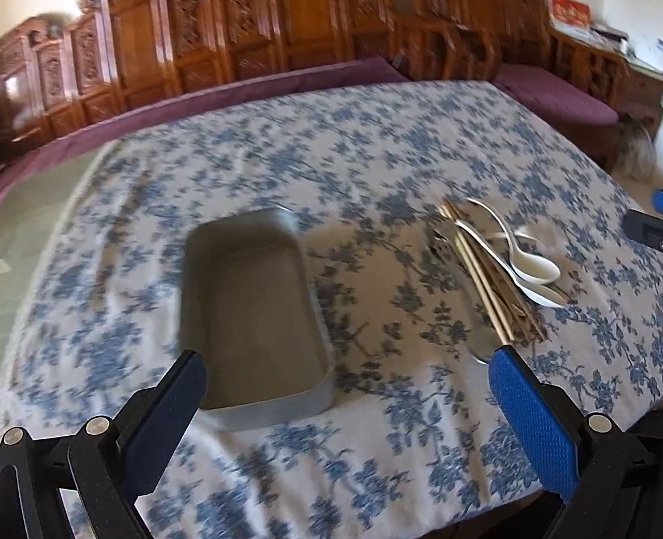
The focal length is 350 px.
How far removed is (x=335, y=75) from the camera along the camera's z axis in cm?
111.3

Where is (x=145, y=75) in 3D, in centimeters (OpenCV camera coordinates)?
(-77.6, -78.2, 112.0)

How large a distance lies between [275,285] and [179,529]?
0.26 meters

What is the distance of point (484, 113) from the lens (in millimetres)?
623

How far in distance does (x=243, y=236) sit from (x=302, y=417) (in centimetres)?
21.0

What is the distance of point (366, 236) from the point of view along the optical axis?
403 millimetres

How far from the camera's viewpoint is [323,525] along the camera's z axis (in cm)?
20.8

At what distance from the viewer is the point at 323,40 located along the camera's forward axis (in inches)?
45.85

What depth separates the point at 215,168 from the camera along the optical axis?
0.54 meters

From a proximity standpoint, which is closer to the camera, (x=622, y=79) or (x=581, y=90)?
(x=622, y=79)

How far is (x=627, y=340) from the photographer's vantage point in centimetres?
27.0

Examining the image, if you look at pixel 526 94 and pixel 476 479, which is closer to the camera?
pixel 476 479

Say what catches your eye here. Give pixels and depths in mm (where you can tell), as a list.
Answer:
- metal spoon [481,340]: 299 mm
- grey metal tray [258,394]
- blue-flowered tablecloth [377,139]: 557 mm

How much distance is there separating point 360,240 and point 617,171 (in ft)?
5.44

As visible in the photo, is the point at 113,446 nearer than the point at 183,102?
Yes

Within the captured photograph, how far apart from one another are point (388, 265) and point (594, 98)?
1.31 metres

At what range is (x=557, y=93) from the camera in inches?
37.56

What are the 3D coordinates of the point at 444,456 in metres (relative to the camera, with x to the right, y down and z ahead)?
(0.086, 0.148, 0.235)
